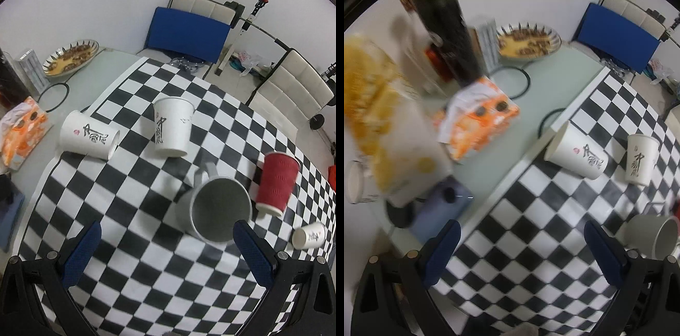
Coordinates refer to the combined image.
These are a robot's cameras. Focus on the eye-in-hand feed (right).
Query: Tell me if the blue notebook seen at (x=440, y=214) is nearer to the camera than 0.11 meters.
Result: no
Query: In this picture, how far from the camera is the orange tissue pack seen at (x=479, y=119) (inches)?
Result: It's 9.8 inches away.
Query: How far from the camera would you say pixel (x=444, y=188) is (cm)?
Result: Pixel (x=444, y=188) sits about 27.3 centimeters away.
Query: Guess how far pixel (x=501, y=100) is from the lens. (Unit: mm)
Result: That's 251 millimeters.
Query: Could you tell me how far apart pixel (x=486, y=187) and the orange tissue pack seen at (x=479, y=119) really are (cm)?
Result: The distance is about 12.1 centimeters.
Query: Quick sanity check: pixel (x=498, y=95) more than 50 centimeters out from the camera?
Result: no
